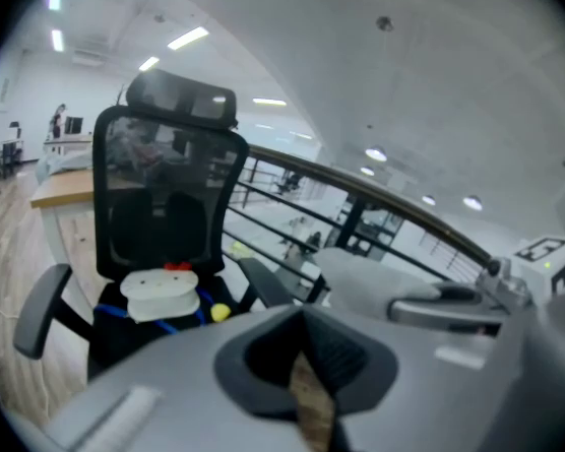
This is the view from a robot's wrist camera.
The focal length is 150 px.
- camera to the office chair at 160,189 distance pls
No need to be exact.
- 0.4 m
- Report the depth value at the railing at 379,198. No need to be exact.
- 0.6 m
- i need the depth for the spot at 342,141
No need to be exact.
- 4.0 m
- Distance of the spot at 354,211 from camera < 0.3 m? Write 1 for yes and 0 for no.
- 0
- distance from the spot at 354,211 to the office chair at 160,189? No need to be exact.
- 0.8 m
